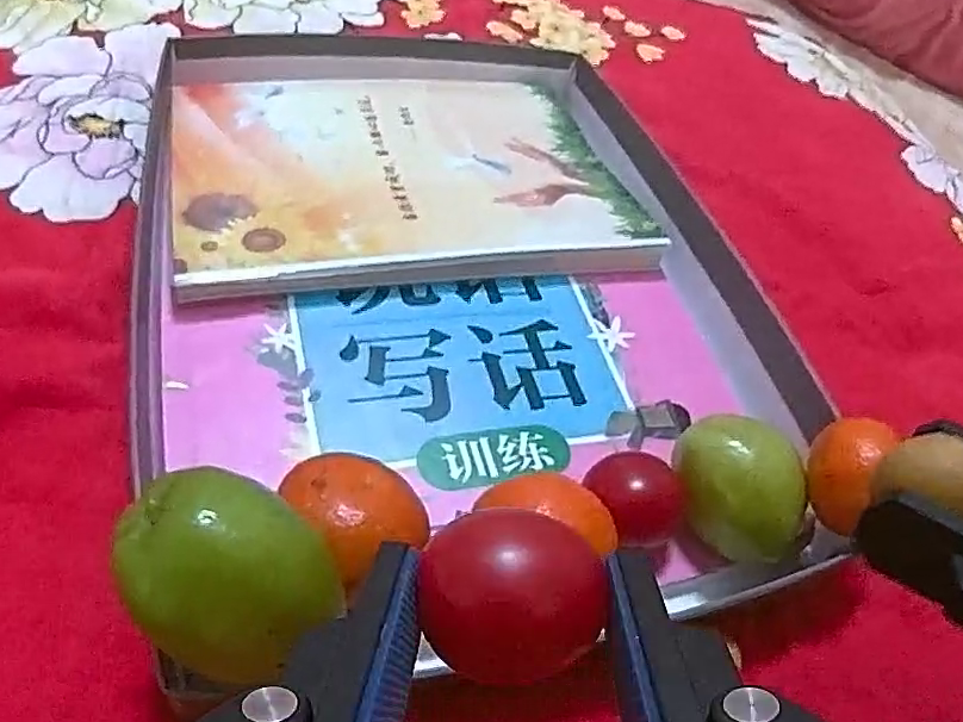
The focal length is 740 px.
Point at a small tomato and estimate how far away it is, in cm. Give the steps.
Pixel: (637, 497)
Opposite edges: (615, 453), (668, 543)
Size in pixels = √((668 - 615)² + (543 - 453)²) = 104 px
Real size ≈ 3.2 cm
Distance = focal length · real size / size in pixels = 740 · 3.2 / 104 = 22.8 cm
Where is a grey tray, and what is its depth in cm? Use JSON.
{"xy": [148, 300], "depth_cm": 21.4}
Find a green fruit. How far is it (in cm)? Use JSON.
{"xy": [225, 574], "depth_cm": 12.7}
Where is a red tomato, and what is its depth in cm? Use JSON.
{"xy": [514, 595], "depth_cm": 10.6}
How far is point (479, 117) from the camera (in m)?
0.346
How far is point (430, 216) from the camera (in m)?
0.285
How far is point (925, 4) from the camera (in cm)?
58.0
